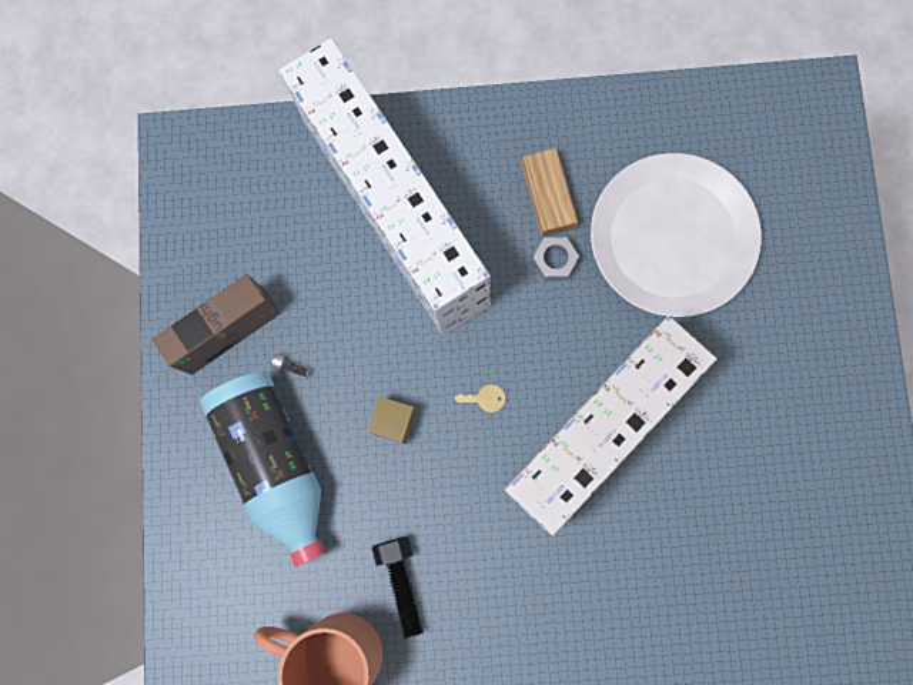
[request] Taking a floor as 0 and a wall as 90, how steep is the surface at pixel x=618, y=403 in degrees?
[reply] 0
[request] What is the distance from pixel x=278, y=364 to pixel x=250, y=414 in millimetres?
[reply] 75
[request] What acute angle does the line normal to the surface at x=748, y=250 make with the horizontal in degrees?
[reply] 58
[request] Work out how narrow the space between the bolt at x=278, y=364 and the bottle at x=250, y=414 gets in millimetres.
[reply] 12
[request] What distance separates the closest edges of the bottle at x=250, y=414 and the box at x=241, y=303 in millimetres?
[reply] 38
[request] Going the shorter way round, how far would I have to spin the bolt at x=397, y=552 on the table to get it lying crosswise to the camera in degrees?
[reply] 75
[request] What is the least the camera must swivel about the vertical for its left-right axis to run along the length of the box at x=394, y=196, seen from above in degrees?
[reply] 57
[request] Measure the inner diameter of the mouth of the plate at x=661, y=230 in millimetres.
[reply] 161
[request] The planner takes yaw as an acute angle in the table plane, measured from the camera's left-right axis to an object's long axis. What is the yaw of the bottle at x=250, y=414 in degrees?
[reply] 64
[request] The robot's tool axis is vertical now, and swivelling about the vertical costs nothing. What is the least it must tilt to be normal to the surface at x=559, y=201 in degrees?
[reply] 0
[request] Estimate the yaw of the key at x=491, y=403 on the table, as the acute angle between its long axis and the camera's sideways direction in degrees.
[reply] 17
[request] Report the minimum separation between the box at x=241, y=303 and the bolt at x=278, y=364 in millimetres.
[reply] 33
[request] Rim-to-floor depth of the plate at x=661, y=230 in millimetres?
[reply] 13
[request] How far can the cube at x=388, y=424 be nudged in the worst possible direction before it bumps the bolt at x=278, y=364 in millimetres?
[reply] 75
